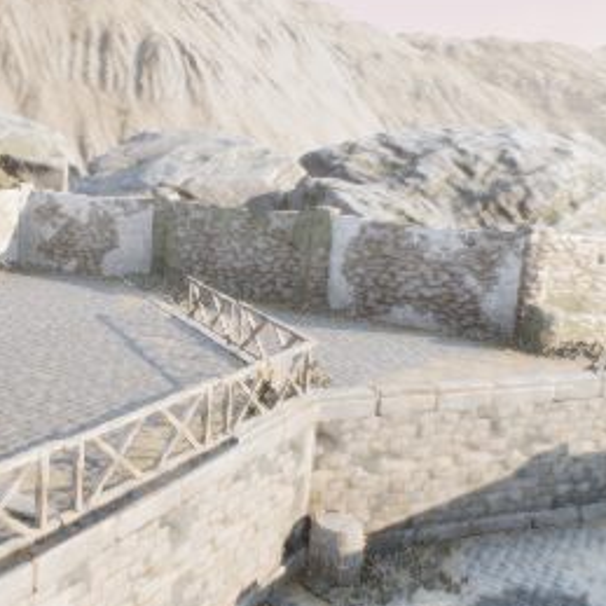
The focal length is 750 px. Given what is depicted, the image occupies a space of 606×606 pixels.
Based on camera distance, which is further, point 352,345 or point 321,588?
point 352,345

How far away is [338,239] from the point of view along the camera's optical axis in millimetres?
23577

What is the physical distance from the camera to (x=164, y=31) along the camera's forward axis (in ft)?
197

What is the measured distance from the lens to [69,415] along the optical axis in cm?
1278

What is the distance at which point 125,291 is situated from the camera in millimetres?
24610

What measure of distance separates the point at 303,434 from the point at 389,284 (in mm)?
9327

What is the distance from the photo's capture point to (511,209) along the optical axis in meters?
28.5

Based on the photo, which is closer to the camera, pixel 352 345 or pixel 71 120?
pixel 352 345

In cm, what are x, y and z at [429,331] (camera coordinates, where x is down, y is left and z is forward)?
(75, -345, 2244)

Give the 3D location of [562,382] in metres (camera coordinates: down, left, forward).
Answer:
(1.72, -5.62, 18.04)

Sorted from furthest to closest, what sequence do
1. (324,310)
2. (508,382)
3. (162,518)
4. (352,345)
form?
(324,310) → (352,345) → (508,382) → (162,518)

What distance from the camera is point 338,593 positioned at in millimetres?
14541

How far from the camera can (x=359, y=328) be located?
21925 millimetres

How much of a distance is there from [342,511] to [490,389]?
426cm

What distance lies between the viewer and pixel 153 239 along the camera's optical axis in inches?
1050

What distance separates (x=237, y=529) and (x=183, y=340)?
6.92 metres

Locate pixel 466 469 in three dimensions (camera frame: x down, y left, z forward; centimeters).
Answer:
(354, -338, 1718)

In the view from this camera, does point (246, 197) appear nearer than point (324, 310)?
No

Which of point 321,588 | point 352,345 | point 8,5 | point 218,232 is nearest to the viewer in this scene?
point 321,588

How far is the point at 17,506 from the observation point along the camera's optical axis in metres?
9.27

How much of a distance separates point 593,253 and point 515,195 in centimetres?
711

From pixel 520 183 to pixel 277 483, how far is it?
19.5 meters

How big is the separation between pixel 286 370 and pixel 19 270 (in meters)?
17.0
